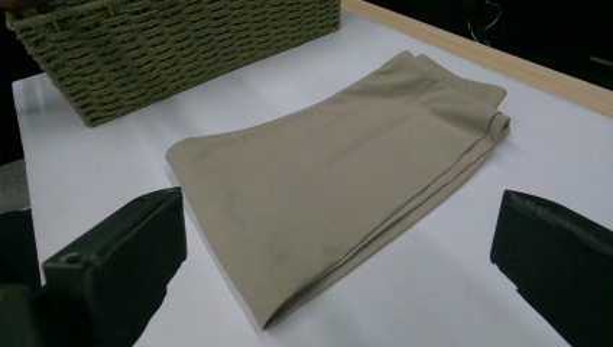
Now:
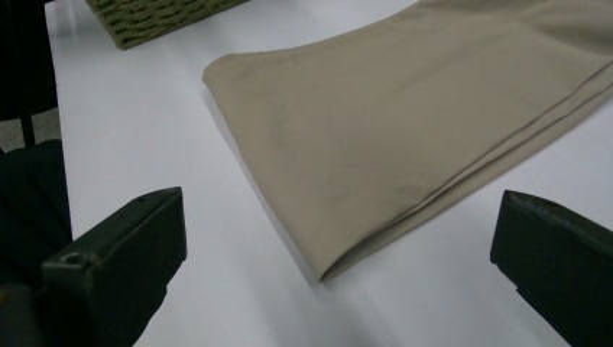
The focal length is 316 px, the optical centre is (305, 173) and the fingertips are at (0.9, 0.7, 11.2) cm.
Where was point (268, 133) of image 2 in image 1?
[222, 206]
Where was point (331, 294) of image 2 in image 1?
[275, 339]
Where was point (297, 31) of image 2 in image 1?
[247, 111]
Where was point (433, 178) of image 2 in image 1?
[352, 237]
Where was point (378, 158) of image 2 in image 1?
[310, 223]
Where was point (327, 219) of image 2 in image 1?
[269, 277]
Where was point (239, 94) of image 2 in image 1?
[197, 172]
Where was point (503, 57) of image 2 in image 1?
[407, 134]
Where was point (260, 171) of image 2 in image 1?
[216, 239]
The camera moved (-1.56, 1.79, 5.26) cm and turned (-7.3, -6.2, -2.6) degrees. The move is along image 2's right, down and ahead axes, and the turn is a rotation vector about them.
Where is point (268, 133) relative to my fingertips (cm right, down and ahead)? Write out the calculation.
In image 1: (222, 206)
Lens distortion: small
With the camera's turn undone = (222, 206) rotated by (7.3, 6.2, 2.6) degrees = (258, 162)
Parallax in y = 162 - 133 = 29 px
Pixels from centre = 162 - 173 = -11 px
Depth = (focal length * move down - pixels from centre * move ahead) / parallax = (316 * 1.79 - (-11) * 5.26) / 29 = (565.64 - (-57.86)) / 29 = 623.5 / 29 = 21.5 cm
Right of the camera = (x - centre x) * depth / focal length = (268 - 305) * 21.5 / 316 = -2.5 cm
Down from the camera = (y - centre y) * depth / focal length = (133 - 173) * 21.5 / 316 = -2.7 cm
Offset = (right, down, depth) - fingertips = (-2.5, -2.7, 21.5) - (0.9, 0.7, 11.2) = (-3.4, -3.4, 10.3) cm
Between the fingers? no
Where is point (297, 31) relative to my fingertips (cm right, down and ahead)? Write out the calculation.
In image 1: (247, 111)
Lens distortion: small
With the camera's turn undone = (247, 111) rotated by (7.3, 6.2, 2.6) degrees = (284, 67)
Parallax in y = 67 - 31 = 36 px
Pixels from centre = 67 - 173 = -106 px
Depth = (focal length * move down - pixels from centre * move ahead) / parallax = (316 * 1.79 - (-106) * 5.26) / 36 = (565.64 - (-557.56)) / 36 = 1123.2 / 36 = 31.2 cm
Right of the camera ≈ -0.9 cm
Down from the camera ≈ -14.1 cm
Offset = (right, down, depth) - fingertips = (-0.9, -14.1, 31.2) - (0.9, 0.7, 11.2) = (-1.8, -14.8, 20.0) cm
Between the fingers? no
